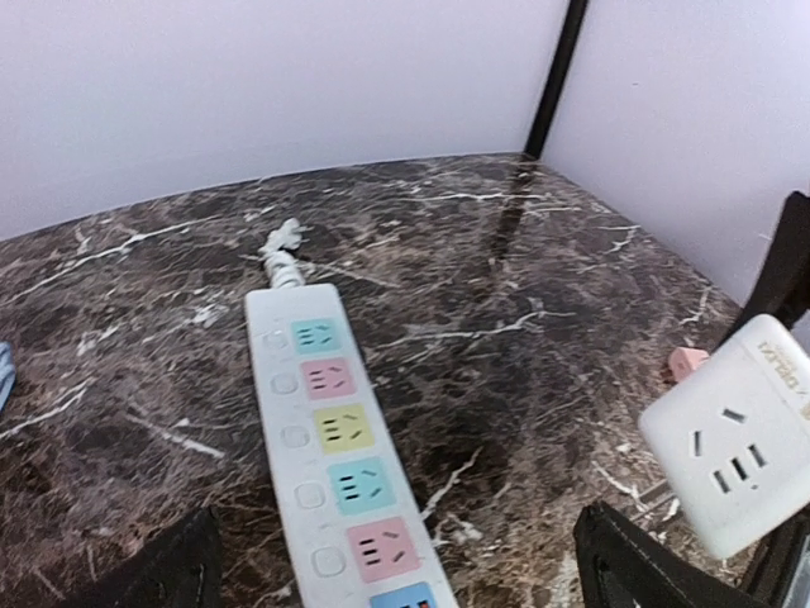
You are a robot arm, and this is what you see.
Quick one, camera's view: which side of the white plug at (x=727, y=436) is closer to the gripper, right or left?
left
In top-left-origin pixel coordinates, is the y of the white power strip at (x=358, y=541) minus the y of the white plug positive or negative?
positive
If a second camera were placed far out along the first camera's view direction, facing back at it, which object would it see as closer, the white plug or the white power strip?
the white power strip
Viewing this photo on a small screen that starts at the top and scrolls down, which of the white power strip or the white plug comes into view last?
the white power strip
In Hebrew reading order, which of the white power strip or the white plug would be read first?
the white plug
